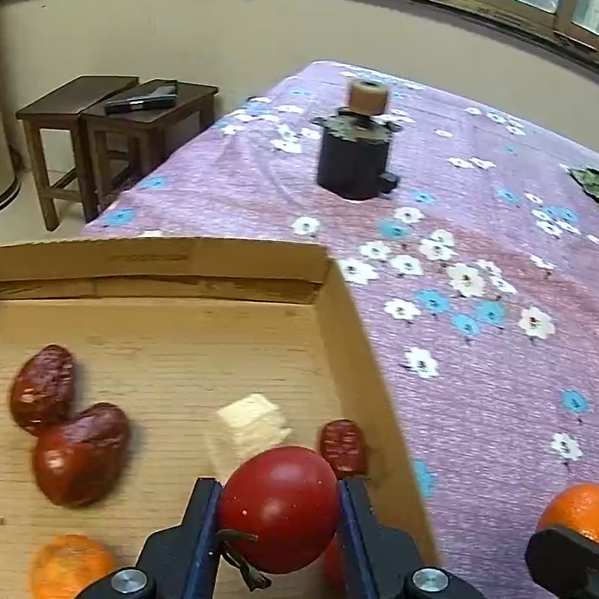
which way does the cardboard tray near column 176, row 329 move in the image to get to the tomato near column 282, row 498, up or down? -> down
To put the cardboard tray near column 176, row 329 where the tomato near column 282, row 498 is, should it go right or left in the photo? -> right
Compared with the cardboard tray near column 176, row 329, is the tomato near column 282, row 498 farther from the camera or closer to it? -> closer
